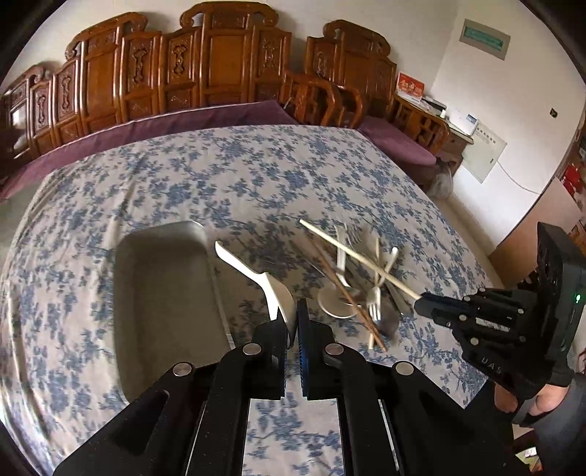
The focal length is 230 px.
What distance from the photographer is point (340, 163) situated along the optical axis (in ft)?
1.707

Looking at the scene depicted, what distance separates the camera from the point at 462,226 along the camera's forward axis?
4.657 ft

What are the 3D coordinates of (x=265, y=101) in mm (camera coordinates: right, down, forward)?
(-151, -816, 1046)

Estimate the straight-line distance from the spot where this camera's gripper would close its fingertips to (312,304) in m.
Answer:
0.158

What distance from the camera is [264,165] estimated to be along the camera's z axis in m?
0.454

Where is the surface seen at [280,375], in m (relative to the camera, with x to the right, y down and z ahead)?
(-0.004, 0.045, 0.071)

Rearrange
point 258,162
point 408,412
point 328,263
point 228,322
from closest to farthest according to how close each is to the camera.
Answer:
point 408,412 → point 228,322 → point 328,263 → point 258,162

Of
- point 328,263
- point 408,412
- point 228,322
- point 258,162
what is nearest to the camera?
point 408,412

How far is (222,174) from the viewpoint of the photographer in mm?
412

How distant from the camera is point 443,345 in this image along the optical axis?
0.268 m

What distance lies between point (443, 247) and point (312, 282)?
0.317 metres

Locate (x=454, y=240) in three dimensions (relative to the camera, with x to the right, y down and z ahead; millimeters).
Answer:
(383, -22, 433)

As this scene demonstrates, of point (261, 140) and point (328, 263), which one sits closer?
point (328, 263)

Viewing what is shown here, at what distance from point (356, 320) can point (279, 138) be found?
491 millimetres

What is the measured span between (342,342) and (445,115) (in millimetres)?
1990

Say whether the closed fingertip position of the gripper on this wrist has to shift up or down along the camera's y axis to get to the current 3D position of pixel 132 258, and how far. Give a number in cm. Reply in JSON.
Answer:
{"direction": "up", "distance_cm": 2.3}

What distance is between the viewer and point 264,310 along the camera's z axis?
266mm

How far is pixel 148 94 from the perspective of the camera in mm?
769

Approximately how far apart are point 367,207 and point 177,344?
40.3 centimetres

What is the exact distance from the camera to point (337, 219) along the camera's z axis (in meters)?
0.390

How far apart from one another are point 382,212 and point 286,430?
0.409 metres

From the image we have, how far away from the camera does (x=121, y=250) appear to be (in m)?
0.220

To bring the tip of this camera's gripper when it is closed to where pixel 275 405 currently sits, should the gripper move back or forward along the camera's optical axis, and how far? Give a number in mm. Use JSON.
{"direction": "forward", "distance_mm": 68}

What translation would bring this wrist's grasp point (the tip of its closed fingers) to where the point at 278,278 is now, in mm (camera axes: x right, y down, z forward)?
(-19, 4, 166)

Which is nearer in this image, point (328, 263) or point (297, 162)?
point (328, 263)

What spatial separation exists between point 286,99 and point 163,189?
3.206 feet
